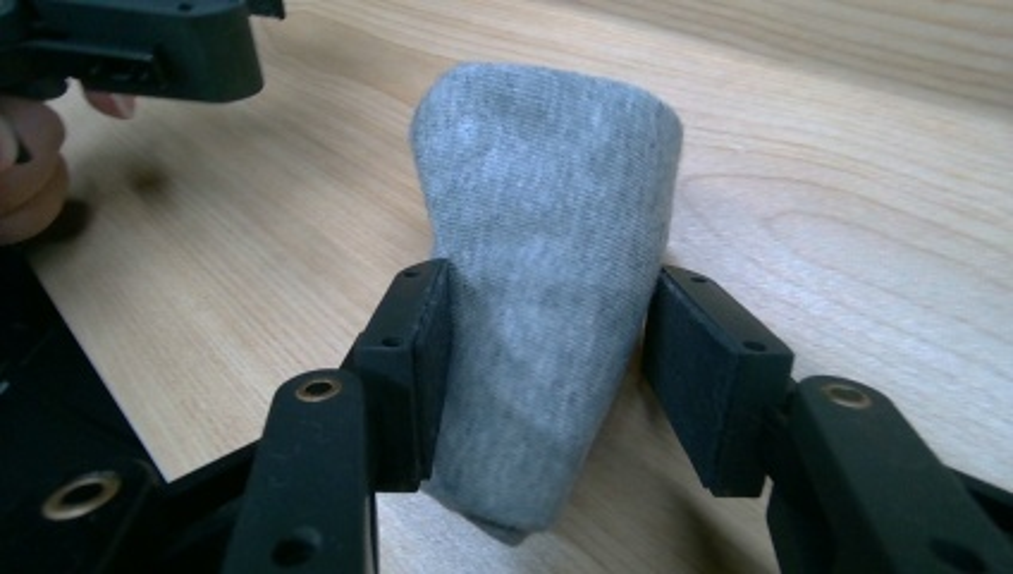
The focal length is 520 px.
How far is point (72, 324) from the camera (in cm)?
17.7
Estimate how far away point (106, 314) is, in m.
0.173
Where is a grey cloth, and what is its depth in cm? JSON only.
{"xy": [545, 144], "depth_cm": 8.2}
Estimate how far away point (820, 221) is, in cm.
11.1
